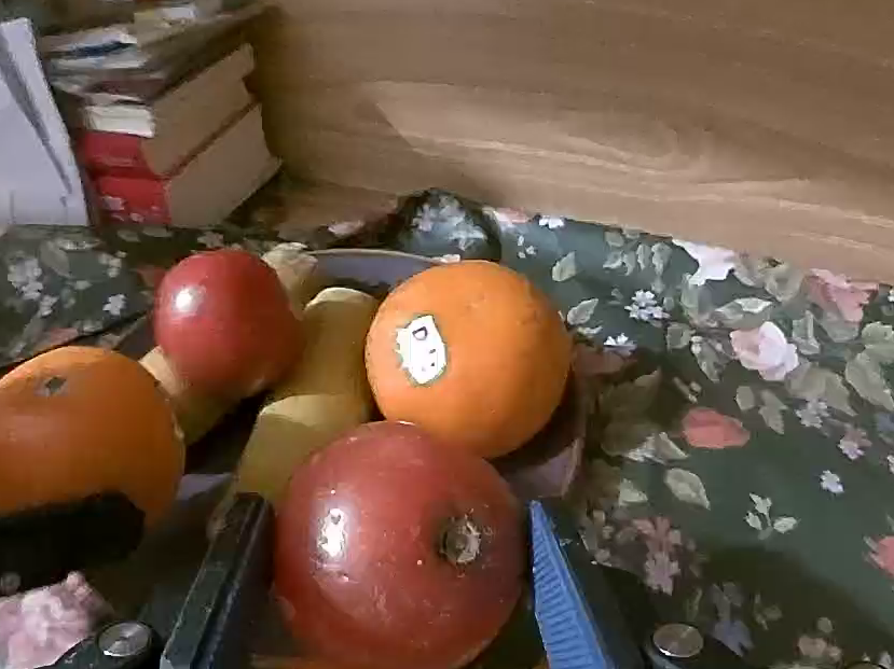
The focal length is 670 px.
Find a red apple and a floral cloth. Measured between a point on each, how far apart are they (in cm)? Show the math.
Red apple: pixel (398, 530), depth ≈ 10.2 cm
Floral cloth: pixel (829, 467), depth ≈ 20.9 cm
Gap across the image ≈ 16.3 cm
Depth gap = 20.9 − 10.2 = 10.7 cm
Straight-line distance = √(gap across the image² + depth gap²) = √(16.3² + 10.7²) = 19.5 cm
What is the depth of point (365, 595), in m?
0.101
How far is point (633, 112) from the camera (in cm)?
30.5
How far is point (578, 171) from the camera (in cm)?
34.0
